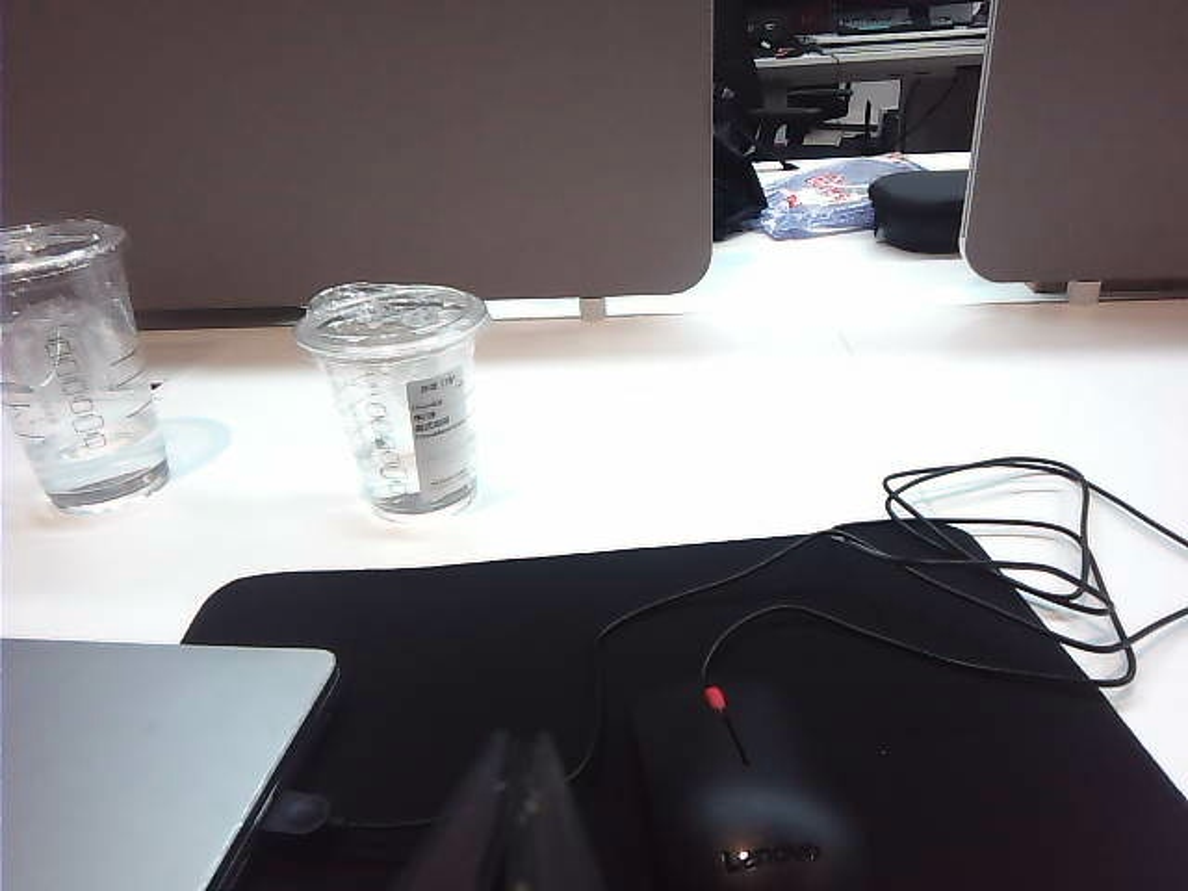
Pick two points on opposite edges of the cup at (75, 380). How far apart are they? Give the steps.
Real size ≈ 15.6 cm
Opposite edges: (45, 222), (100, 508)
Apparent size = √((100 − 45)² + (508 − 222)²) = 291 px
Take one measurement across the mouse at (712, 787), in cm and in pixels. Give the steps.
Real size ≈ 5.6 cm
Opposite edges: (645, 787), (828, 787)
Apparent size = 828 − 645 = 183 px
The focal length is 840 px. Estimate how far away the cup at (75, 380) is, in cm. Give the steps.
Distance from the camera = focal length × real size ÷ apparent size = 840 × 15.6 ÷ 291 = 45.0 cm
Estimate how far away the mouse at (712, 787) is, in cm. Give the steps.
Distance from the camera = focal length × real size ÷ apparent size = 840 × 5.6 ÷ 183 = 25.7 cm
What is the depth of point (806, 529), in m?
0.422
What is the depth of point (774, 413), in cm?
54.3
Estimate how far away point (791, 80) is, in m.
2.787
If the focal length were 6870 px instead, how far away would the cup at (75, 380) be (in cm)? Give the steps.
Distance from the camera = focal length × real size ÷ apparent size = 6870 × 15.6 ÷ 291 = 368.3 cm
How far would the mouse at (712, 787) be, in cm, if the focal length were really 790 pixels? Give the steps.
Distance from the camera = focal length × real size ÷ apparent size = 790 × 5.6 ÷ 183 = 24.2 cm
